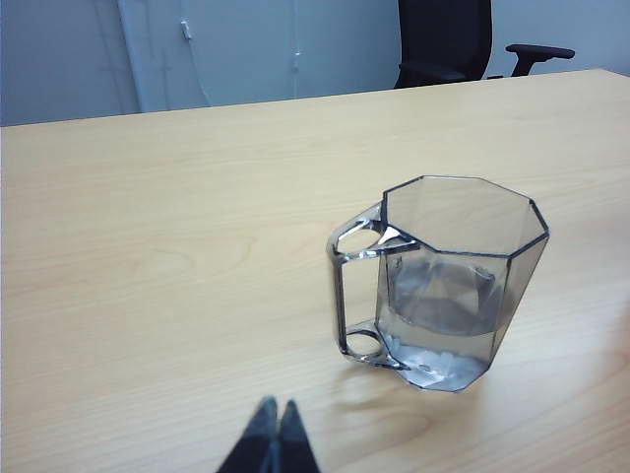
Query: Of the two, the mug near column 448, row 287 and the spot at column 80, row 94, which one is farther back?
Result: The spot at column 80, row 94.
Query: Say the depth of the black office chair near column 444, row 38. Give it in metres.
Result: 1.601 metres.
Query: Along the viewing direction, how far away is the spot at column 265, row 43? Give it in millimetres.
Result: 1761 millimetres.
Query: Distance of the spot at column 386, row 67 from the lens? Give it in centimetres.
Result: 196.2 centimetres.
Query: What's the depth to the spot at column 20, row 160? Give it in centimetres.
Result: 52.0 centimetres.
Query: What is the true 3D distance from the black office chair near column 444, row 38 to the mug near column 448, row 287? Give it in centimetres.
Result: 161.6 centimetres.
